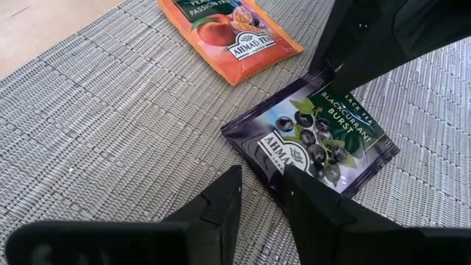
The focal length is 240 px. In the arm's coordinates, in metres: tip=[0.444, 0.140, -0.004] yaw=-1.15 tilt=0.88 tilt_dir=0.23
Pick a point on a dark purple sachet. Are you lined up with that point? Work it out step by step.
Dark purple sachet: at (313, 140)
Spot straight below the gripper: (251, 185)
Error right in the picture ≈ 0.033 m
Error up in the picture ≈ 0.024 m
Picture right, in the arm's axes = (cos(yaw), sin(yaw)) = (cos(-1.15), sin(-1.15)) = (0.408, -0.913)
Picture up, in the arm's axes = (-sin(yaw), cos(yaw)) = (0.913, 0.408)
Move = error right × picture right + error up × picture up = 0.033 × (0.408, -0.913) + 0.024 × (0.913, 0.408) = (0.035, -0.020) m
Target = tip + move = (0.444, 0.140) + (0.035, -0.020) = (0.479, 0.120) m
Length of the move = √(0.035² + (-0.020)²) = 0.040 m
Lined up (within 0.02 m)? 0.040 ≥ 0.02, so no
